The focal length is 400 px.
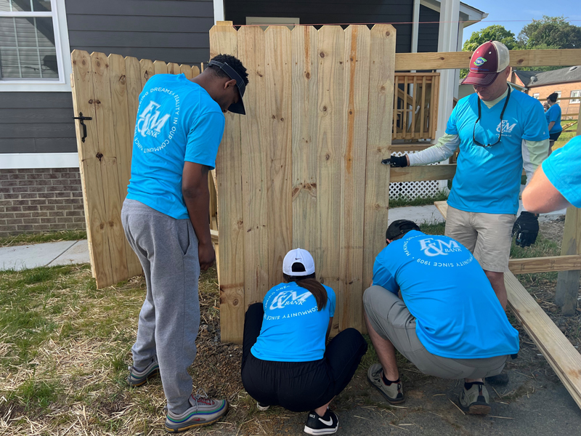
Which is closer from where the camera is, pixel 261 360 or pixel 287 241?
pixel 261 360

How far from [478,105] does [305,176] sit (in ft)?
4.11

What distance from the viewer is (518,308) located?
2883mm

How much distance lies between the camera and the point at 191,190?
1.93 meters

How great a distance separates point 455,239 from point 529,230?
2.30 feet

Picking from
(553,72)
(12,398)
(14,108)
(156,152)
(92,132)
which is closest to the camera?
(156,152)

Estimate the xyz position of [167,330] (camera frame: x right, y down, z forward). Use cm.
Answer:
(-63, 58, 206)

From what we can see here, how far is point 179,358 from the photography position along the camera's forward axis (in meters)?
2.09

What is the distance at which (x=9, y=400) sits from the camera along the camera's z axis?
2.43m

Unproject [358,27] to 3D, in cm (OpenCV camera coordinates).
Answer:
(45, -127, 268)

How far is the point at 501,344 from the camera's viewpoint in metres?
2.07

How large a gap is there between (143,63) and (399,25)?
608cm

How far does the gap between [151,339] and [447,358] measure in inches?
66.7

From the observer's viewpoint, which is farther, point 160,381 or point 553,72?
point 553,72

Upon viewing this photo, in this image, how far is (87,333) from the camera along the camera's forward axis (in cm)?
322

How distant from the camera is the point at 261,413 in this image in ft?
7.66

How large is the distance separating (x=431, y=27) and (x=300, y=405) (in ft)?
28.9

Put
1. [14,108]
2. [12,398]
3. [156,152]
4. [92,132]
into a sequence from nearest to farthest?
1. [156,152]
2. [12,398]
3. [92,132]
4. [14,108]

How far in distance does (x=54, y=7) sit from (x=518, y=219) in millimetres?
6227

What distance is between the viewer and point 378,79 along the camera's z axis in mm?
2744

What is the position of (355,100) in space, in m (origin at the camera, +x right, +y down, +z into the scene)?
(0.45, -0.80, 2.75)

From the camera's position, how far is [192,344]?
2.13 meters
